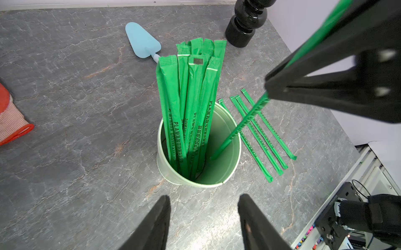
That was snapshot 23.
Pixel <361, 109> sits 70 mm from the camera.
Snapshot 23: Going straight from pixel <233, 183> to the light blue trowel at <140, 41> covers 406 mm.
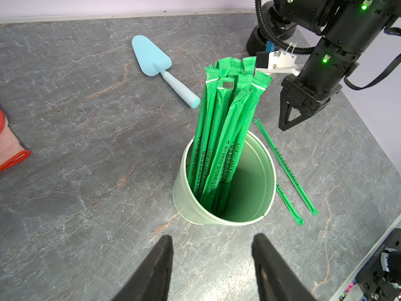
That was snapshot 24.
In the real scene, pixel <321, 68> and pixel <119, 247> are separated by 377 mm, point to point.
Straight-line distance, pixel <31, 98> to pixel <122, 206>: 242 mm.
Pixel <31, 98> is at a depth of 313 mm.
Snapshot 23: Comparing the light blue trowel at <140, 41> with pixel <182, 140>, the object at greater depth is the light blue trowel at <140, 41>.
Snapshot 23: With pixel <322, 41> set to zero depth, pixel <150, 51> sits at 298 mm.
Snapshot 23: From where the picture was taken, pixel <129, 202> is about 255 mm away.
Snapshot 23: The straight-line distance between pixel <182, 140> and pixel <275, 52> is 564 mm.
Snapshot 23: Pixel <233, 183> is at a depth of 324 mm.
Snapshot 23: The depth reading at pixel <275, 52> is 547 mm.
